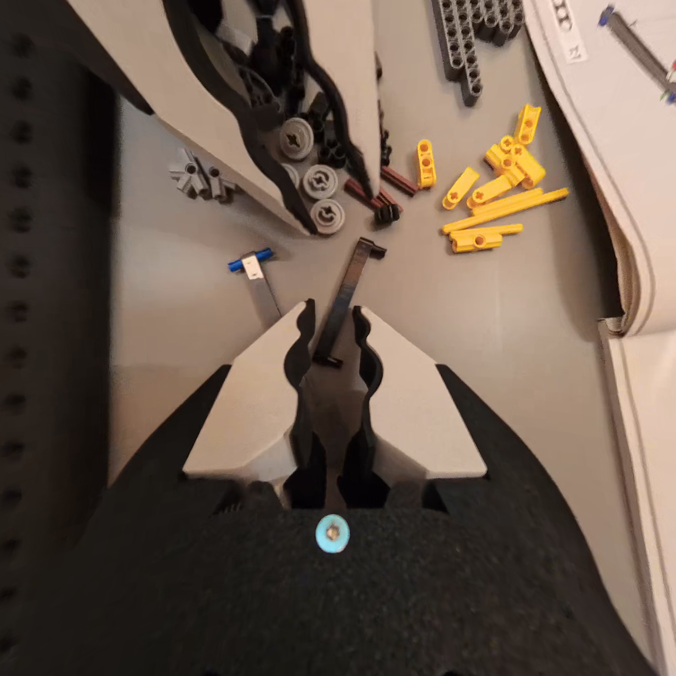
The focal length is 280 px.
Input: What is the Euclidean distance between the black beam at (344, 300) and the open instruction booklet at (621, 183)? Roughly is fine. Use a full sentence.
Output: Between the black beam at (344, 300) and the open instruction booklet at (621, 183), the distance is 149 millimetres.
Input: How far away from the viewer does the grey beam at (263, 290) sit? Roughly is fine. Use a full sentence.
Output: The range from the camera to the grey beam at (263, 290) is 152 millimetres.
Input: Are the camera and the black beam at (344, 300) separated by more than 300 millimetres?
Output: No
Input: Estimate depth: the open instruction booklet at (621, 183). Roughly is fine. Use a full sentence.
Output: Relative to the camera, the open instruction booklet at (621, 183) sits at a depth of 140 millimetres.
